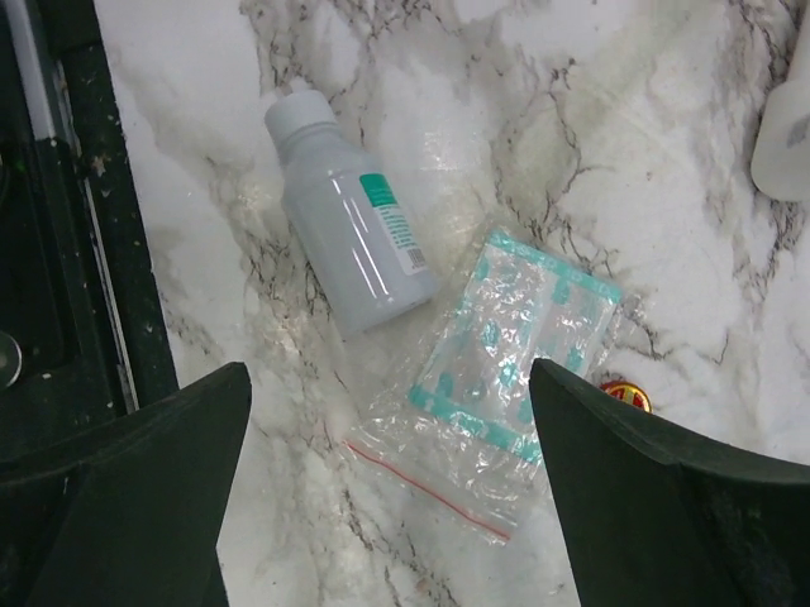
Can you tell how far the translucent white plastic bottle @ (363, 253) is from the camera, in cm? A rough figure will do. 19
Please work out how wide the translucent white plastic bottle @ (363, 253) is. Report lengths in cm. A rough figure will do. 4
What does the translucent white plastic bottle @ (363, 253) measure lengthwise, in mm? 100
